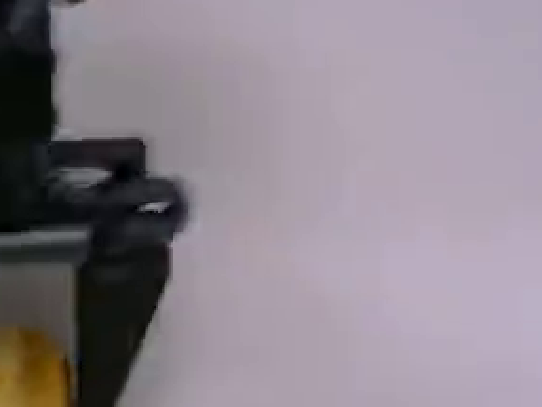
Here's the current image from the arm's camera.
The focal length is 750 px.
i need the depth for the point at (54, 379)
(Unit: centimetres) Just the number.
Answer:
20.0
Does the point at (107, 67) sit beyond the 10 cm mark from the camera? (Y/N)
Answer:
Y
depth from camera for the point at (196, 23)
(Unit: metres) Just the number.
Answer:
0.321
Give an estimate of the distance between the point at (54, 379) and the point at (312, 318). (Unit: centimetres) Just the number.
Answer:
9.9
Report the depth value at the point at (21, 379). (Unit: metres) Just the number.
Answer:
0.191
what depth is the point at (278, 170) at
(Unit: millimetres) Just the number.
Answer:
293
